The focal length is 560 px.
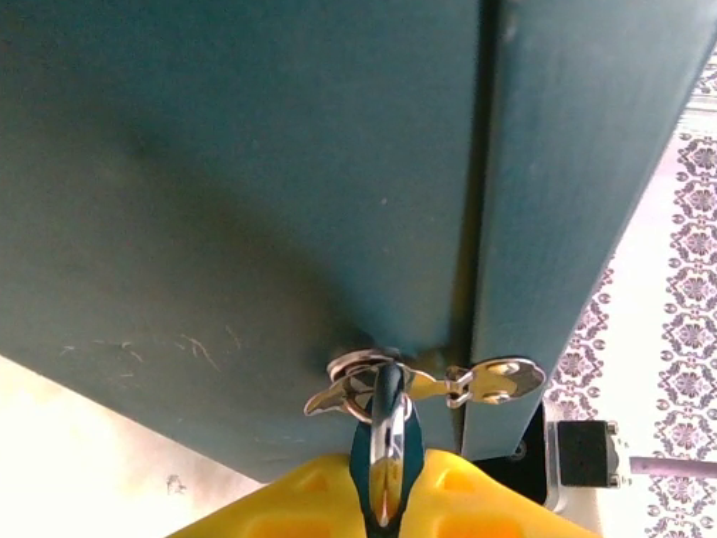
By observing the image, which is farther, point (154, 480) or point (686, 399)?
point (686, 399)

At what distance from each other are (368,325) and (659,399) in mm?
676

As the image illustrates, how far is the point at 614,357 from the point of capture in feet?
2.190

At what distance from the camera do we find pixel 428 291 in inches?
3.09

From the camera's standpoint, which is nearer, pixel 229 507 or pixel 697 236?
pixel 229 507

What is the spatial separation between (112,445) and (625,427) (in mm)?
629

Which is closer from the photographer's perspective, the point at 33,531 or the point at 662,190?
the point at 33,531

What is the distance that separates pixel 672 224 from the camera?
700mm

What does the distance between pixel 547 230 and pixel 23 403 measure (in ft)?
0.409

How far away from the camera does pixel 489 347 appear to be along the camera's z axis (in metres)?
0.088

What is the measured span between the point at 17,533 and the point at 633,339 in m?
0.680

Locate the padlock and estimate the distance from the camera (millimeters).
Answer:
(388, 429), 77 millimeters

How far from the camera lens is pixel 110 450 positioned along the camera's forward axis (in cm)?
16.3

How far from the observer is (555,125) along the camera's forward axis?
54 mm

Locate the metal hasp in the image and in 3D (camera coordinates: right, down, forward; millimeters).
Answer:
[361, 383], at (1, 19, 92)

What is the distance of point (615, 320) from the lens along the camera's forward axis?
680 mm

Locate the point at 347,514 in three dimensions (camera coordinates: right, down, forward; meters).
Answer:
(-0.001, 0.031, 0.070)

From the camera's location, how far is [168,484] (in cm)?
19.7

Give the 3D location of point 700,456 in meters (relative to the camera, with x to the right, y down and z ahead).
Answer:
(0.392, 0.215, 0.615)
